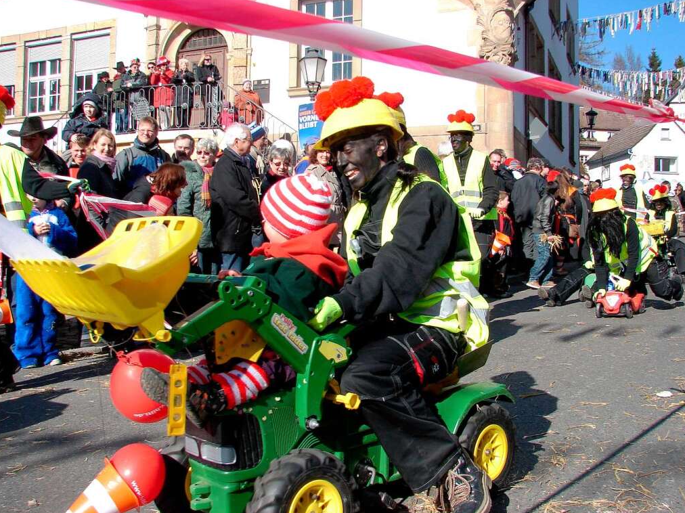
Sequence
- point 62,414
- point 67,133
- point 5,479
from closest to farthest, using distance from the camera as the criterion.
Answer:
point 5,479 → point 62,414 → point 67,133

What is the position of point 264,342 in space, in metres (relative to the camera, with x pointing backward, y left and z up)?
(-2.61, 0.29, -0.32)

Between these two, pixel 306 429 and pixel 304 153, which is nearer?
pixel 306 429

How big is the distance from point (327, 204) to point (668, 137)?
60.3 m

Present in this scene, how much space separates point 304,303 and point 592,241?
6804mm

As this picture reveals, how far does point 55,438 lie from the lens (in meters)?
4.17

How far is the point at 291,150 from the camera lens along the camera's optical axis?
737 cm

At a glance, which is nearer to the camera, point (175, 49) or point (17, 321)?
point (17, 321)

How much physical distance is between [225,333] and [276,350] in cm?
20

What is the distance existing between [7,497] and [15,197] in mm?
2360

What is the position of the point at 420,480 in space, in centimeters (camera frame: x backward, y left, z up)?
(-283, -31, -91)

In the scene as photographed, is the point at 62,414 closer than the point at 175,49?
Yes

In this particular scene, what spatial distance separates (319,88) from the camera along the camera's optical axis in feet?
43.3

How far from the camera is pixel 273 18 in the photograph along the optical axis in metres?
2.22

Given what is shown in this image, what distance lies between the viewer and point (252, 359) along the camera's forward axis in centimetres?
259

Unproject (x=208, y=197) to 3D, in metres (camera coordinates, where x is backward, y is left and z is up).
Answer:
(-6.68, 1.27, 0.56)

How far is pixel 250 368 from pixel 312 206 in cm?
68

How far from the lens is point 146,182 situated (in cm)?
693

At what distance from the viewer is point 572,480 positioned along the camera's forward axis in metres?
3.50

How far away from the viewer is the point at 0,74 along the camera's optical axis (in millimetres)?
22758

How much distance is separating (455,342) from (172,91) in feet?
48.6

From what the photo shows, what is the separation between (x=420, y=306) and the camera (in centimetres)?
315

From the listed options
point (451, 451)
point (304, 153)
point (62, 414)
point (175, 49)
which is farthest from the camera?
point (175, 49)
